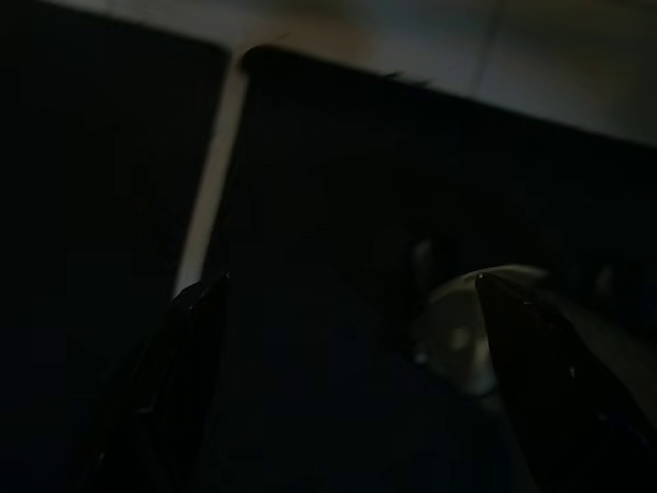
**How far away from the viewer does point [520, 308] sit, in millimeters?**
90 mm

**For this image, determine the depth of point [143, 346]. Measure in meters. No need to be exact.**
0.08 m

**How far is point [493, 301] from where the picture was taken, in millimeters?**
102 mm

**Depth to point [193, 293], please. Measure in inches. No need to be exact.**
3 in

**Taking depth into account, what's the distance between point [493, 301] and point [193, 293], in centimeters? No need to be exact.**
7 cm

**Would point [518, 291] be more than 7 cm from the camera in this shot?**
yes

